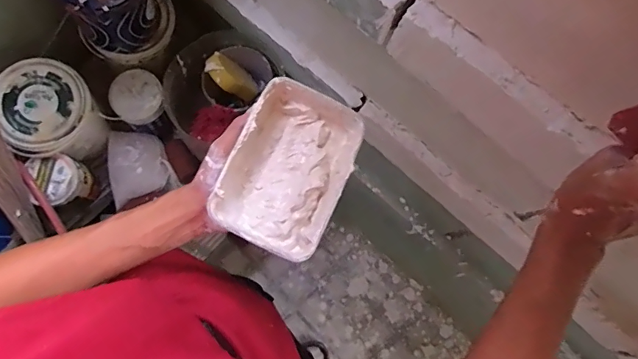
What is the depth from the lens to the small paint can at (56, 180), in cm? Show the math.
Edge pixels: (24, 163), (97, 185)
True size parallel to the image plane ≈ 15.5 cm
Size in the image = √((97 - 24)² + (185 - 163)²) = 76 px
Focal length ≈ 430 px
Depth = focal length · true size / size in the image = 430 · 15.5 / 76 = 87.7 cm
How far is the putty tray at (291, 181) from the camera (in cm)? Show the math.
Edge pixels: (319, 92), (247, 241)
True size parallel to the image plane ≈ 17.1 cm
Size in the image = √((319 - 247)² + (241 - 92)²) = 165 px
Depth = focal length · true size / size in the image = 430 · 17.1 / 165 = 44.6 cm
